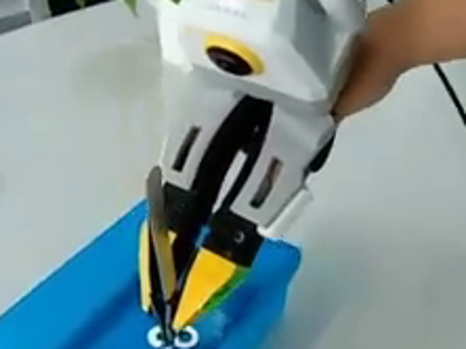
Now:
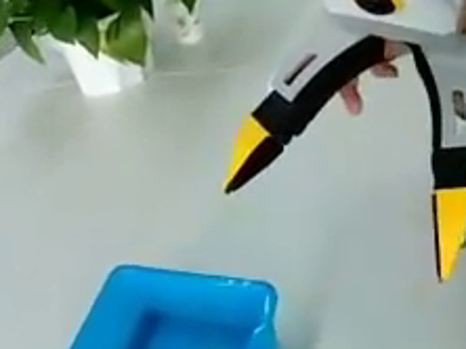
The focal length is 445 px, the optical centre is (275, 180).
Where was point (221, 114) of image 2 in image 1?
hidden
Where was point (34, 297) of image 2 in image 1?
[59, 206]
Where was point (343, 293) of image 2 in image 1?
[357, 289]
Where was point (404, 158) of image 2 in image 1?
[446, 195]
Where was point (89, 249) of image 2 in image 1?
[126, 182]
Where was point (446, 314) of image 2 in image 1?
[448, 336]
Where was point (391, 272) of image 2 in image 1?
[407, 285]
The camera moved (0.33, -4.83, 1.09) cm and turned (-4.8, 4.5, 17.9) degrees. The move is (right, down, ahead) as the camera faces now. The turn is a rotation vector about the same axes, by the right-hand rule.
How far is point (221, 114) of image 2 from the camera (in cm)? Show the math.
Match in image 1: hidden, so can't triangulate
Estimated depth: about 55.4 cm
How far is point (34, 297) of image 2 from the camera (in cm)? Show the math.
Match in image 1: (59, 206)
Lens distortion: too large to triangulate
Estimated depth: about 35.2 cm
